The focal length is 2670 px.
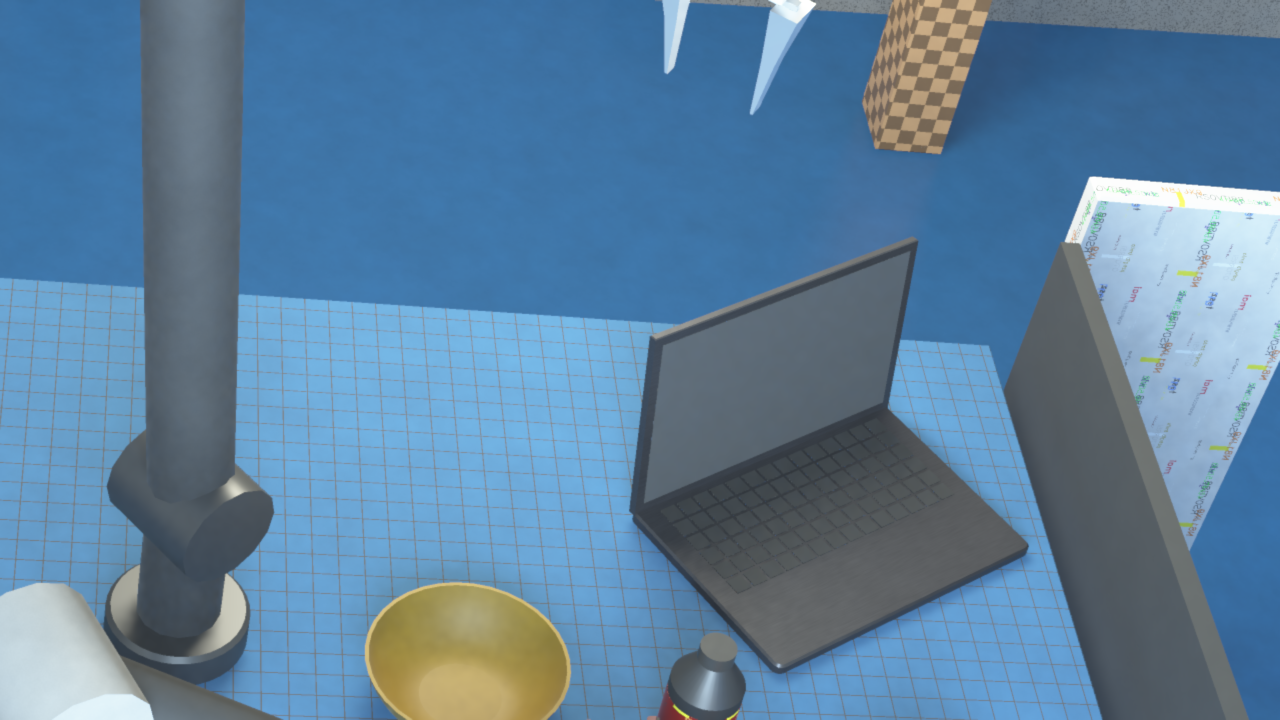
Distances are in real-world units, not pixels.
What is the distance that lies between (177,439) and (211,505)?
0.069 m

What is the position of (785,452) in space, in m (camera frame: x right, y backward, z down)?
(0.134, -2.453, 0.085)

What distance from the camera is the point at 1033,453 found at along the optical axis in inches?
102.72

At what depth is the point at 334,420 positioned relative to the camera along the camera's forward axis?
94.05 inches

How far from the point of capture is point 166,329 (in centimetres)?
189.0

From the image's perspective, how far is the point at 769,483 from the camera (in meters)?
2.419

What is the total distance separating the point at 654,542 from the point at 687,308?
1626 mm

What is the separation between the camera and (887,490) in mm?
2442

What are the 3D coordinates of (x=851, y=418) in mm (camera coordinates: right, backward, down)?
(198, -2499, 55)

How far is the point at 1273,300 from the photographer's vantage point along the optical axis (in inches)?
124.15

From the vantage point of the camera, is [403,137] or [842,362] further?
[403,137]

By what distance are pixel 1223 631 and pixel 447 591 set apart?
1757 mm

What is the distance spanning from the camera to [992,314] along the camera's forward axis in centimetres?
408.1

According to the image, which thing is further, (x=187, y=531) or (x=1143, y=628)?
(x=1143, y=628)

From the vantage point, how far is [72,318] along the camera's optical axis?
7.945 feet

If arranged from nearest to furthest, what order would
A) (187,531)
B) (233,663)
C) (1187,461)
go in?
(187,531) < (233,663) < (1187,461)

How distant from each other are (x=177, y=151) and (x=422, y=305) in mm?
2080
